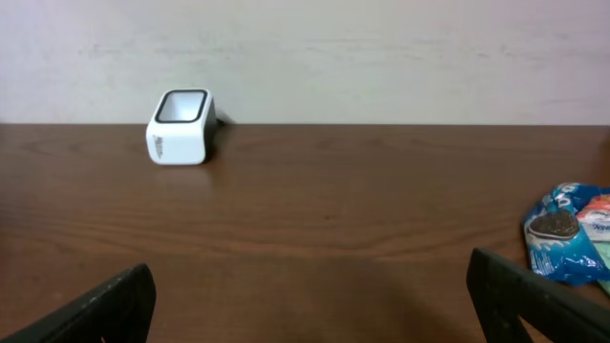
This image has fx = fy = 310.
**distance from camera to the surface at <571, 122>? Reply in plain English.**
About 23.4 in.

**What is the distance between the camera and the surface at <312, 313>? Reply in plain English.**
Roughly 10.6 in.

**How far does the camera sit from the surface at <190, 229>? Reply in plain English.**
Maybe 14.3 in.

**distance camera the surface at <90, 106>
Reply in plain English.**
The camera is 24.7 in from the surface at <90, 106>.

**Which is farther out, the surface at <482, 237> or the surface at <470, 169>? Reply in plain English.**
The surface at <470, 169>.

